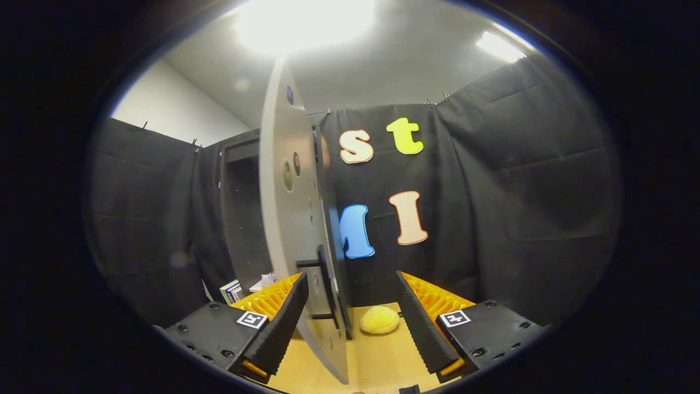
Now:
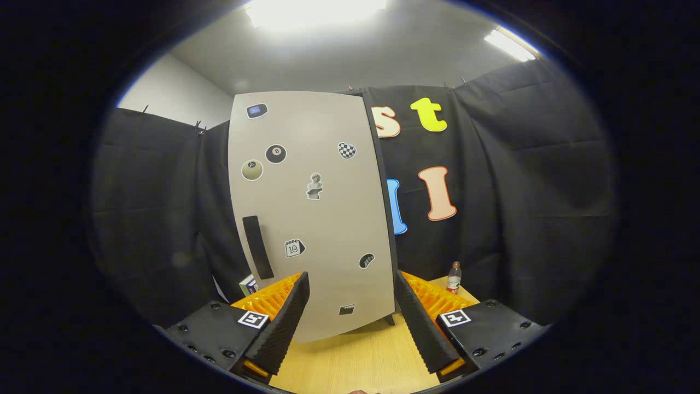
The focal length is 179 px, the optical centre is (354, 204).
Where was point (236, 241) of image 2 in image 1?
[224, 251]
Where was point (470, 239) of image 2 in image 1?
[442, 263]
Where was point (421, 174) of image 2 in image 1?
[391, 199]
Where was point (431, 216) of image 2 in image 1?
[400, 241]
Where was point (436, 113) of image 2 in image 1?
[413, 133]
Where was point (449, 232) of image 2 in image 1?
[421, 255]
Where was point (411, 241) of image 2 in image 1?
[379, 264]
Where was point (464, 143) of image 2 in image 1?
[440, 165]
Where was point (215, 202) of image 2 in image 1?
[207, 215]
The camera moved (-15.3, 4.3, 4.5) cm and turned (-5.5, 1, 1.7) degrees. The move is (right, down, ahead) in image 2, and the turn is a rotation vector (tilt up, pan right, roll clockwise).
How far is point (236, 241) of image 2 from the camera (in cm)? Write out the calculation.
In image 1: (224, 251)
Lens distortion: too large to triangulate
Depth ≈ 77.9 cm
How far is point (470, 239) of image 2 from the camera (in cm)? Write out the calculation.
In image 1: (442, 263)
Lens distortion: too large to triangulate
Depth ≈ 76.2 cm
